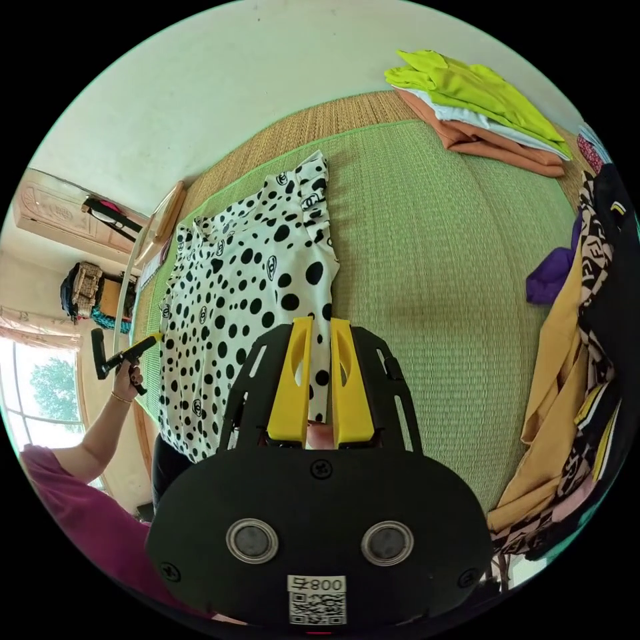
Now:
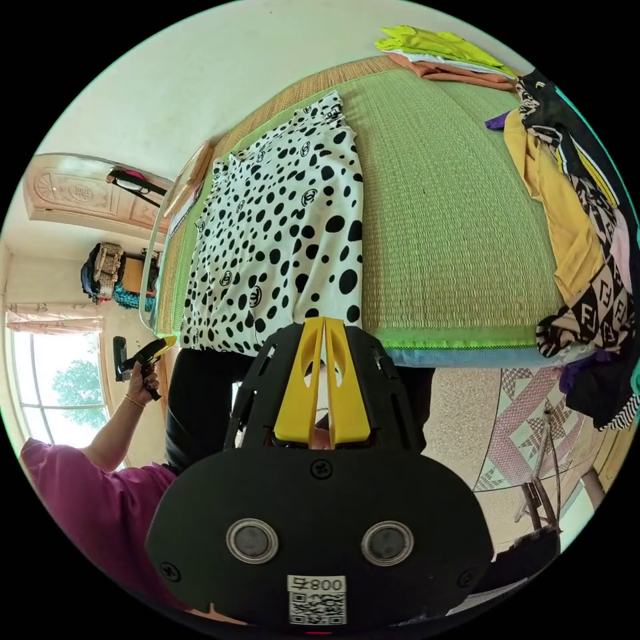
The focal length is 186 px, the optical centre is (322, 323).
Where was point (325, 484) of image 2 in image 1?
on the gripper
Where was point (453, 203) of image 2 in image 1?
[433, 436]
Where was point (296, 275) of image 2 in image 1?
hidden
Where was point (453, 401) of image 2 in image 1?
hidden
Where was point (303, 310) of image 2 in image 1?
hidden
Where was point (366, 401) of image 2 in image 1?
on the gripper
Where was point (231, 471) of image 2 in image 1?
on the gripper
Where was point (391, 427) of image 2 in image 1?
on the gripper
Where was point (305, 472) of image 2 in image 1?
on the gripper
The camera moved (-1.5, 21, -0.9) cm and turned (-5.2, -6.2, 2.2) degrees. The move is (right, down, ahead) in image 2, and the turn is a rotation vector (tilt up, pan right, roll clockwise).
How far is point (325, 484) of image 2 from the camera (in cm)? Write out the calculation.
Match in image 1: it moves with the camera, so can't triangulate
Depth ≈ 4.0 cm
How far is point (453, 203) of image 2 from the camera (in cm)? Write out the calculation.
Match in image 1: (433, 436)
Lens distortion: too large to triangulate
Depth ≈ 13.8 cm
